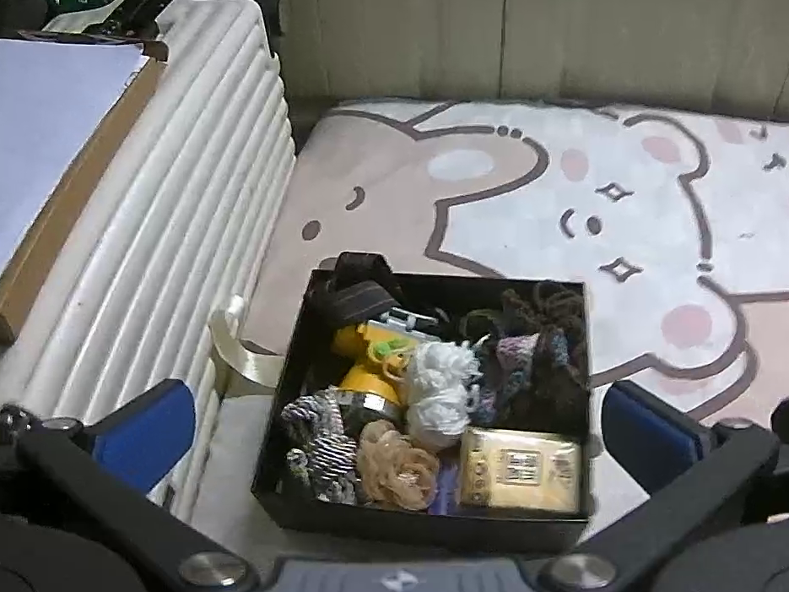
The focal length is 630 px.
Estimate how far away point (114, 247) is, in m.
0.325
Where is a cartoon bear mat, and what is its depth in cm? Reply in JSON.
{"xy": [737, 215], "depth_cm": 55.4}
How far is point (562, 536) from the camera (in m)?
0.332
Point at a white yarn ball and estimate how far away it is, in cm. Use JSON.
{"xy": [440, 388], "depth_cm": 38.3}
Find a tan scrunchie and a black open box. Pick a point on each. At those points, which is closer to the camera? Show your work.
Tan scrunchie: pixel (396, 464), depth ≈ 36.9 cm
Black open box: pixel (316, 350), depth ≈ 44.9 cm
Compare the depths: 36.9 < 44.9
Closer to the camera: tan scrunchie
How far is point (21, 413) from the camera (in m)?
0.241
